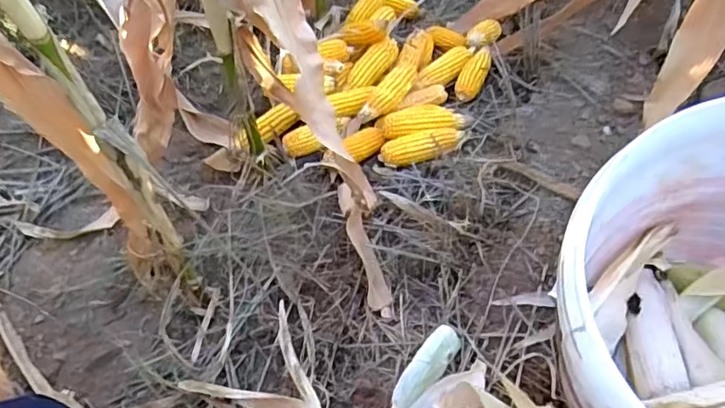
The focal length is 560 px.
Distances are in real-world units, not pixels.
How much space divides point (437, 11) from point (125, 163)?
955mm

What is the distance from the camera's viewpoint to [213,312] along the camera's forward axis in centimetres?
82.5

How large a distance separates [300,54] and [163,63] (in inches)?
7.83

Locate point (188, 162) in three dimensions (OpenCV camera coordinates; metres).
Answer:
(-0.323, -0.077, 1.049)

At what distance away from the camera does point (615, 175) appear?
0.458 m

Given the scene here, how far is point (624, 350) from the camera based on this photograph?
649mm

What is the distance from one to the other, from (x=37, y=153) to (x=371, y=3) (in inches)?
29.15

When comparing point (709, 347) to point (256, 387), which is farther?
point (256, 387)

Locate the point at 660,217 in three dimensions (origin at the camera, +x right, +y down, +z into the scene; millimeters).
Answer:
(321, 14, 607)

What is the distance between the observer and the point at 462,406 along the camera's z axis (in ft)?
2.229

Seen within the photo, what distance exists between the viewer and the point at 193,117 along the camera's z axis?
1.102 meters

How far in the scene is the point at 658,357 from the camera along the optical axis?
0.610m

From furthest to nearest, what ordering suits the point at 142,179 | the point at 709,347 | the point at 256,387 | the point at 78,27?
1. the point at 78,27
2. the point at 256,387
3. the point at 709,347
4. the point at 142,179

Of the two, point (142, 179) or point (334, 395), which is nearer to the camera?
point (142, 179)

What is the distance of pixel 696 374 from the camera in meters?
0.605

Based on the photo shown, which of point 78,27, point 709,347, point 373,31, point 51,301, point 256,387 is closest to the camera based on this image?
point 709,347

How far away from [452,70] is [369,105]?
19.7 centimetres

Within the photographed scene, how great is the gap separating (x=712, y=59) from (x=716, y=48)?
14 mm

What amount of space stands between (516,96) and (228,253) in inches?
22.97

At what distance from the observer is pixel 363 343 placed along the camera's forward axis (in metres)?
0.772

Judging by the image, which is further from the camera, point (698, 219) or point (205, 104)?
point (205, 104)

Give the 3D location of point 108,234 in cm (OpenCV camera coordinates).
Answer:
(-41.5, 4.9, 92.2)

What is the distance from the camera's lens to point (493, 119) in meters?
1.029
